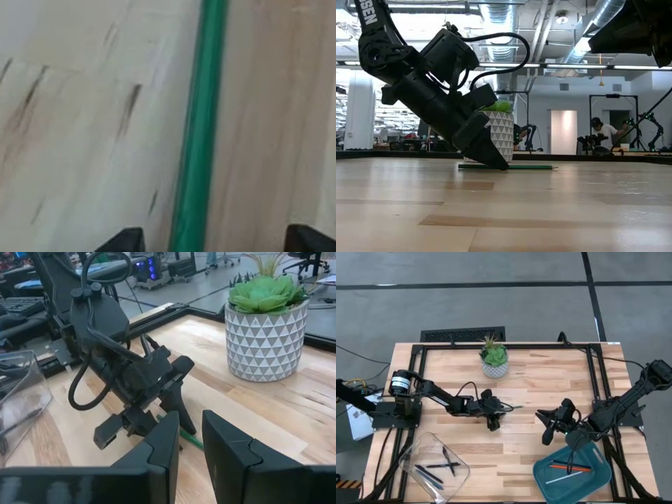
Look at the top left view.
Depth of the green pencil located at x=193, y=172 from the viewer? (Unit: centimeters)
~10.7 cm
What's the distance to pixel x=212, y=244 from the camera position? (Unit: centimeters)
~10.2 cm
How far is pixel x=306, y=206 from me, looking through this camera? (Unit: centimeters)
~10.6 cm
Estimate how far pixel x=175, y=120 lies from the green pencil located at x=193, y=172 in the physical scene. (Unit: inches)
~0.6 in
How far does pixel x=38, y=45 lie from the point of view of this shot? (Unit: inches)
~5.1 in
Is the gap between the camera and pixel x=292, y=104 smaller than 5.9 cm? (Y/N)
N
